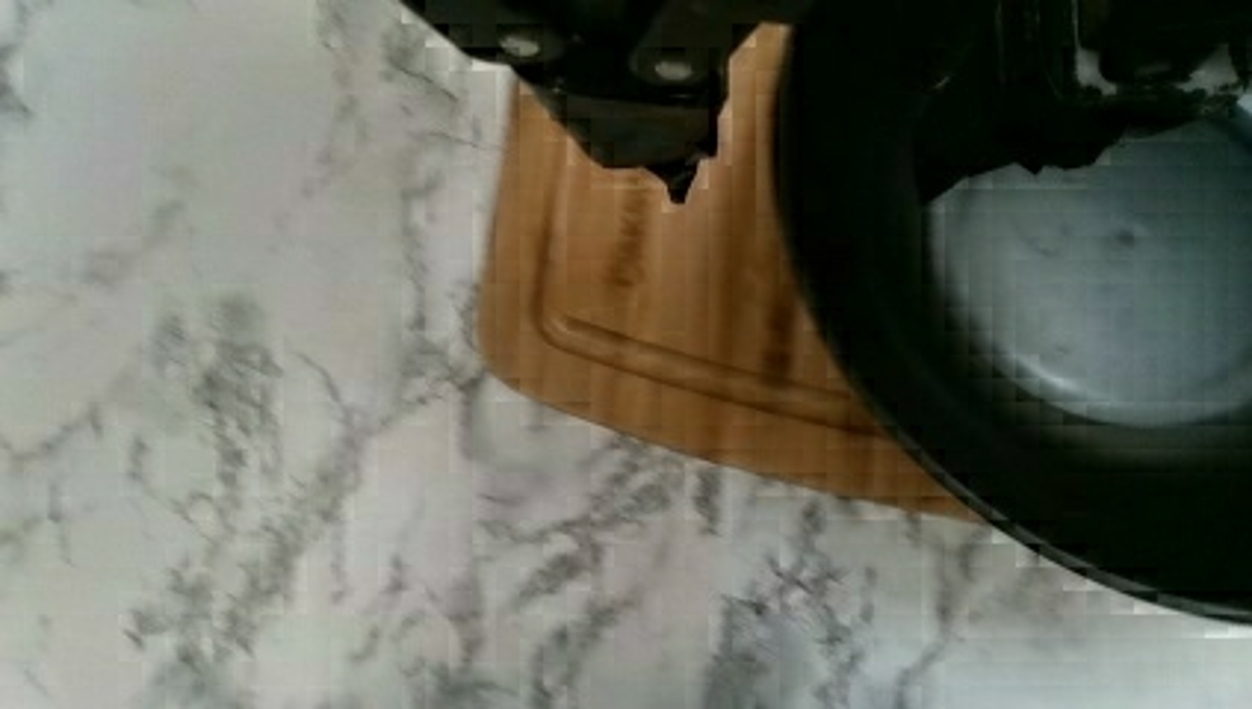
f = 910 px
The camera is 9.9 in above the counter.
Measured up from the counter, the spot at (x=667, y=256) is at 0.8 in.
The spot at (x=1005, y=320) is 0.7 in above the counter.
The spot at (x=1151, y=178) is 0.6 in above the counter.
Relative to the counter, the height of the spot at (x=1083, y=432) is 0.7 in.
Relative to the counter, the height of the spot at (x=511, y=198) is 0.8 in.
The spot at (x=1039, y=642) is 0.0 in above the counter.
